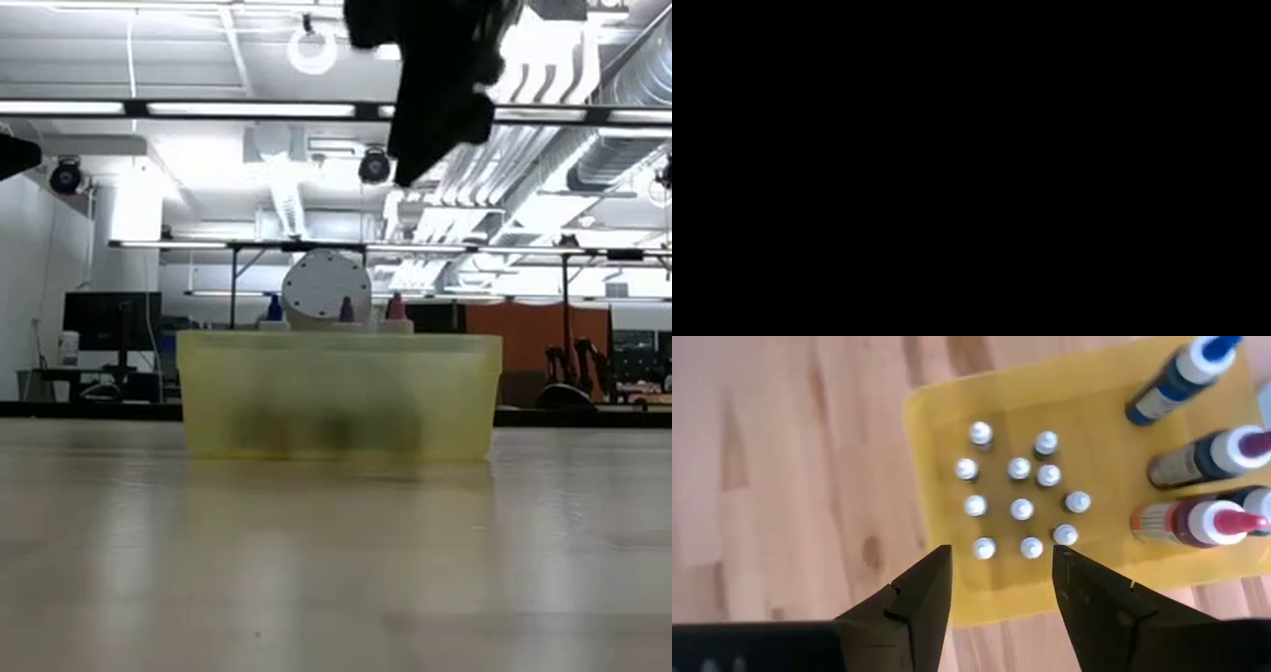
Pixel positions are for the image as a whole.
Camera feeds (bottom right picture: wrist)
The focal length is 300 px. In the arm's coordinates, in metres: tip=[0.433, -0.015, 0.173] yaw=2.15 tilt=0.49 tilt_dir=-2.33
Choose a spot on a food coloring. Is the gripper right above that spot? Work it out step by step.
Food coloring: at (1023, 509)
Spot straight below the gripper: (1010, 547)
Offset right in the image ≈ 0.011 m
Offset up in the image ≈ 0.032 m
Image right, in the arm's axes = (cos(yaw), sin(yaw)) = (cos(2.15), sin(2.15)) = (-0.547, 0.837)
Image up, in the arm's axes = (-sin(yaw), cos(yaw)) = (-0.837, -0.547)
Move = offset right · image right + offset up · image up = 0.011 · (-0.547, 0.837) + 0.032 · (-0.837, -0.547) = (-0.033, -0.008) m
Goal = tip + move = (0.433, -0.015) + (-0.033, -0.008) = (0.400, -0.023) m
Distance to move = √((-0.033)² + (-0.008)²) = 0.034 m
Lined up (within 0.02 m)? 0.034 ≥ 0.02, so no
